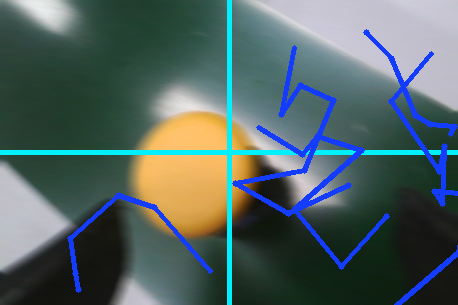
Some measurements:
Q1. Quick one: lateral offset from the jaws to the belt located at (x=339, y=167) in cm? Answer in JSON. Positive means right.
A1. {"right_cm": 3.6}

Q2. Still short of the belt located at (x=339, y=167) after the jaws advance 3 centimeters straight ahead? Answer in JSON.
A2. {"answer": true}

